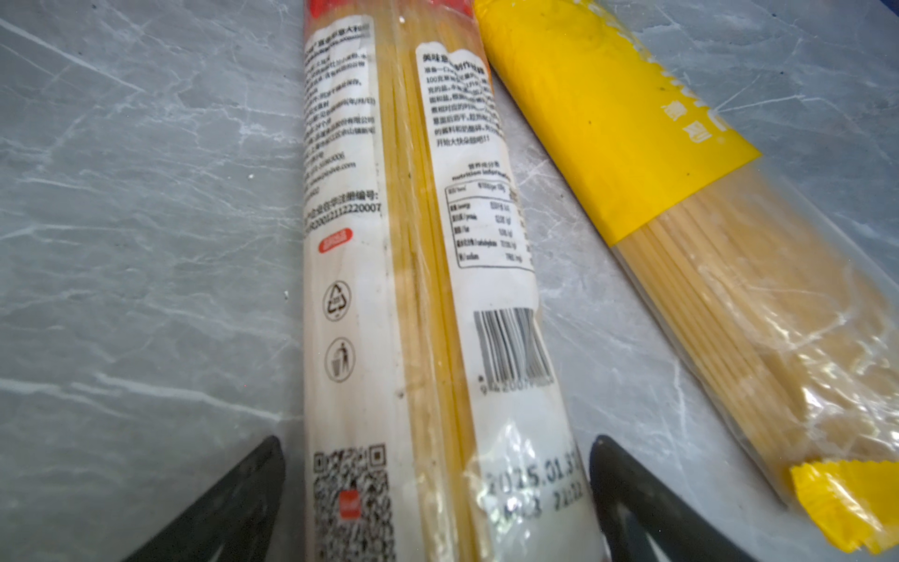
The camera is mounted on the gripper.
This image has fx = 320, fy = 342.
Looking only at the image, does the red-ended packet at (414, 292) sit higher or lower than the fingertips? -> higher
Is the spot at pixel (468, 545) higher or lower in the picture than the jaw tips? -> lower
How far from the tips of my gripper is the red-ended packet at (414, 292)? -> 47 millimeters
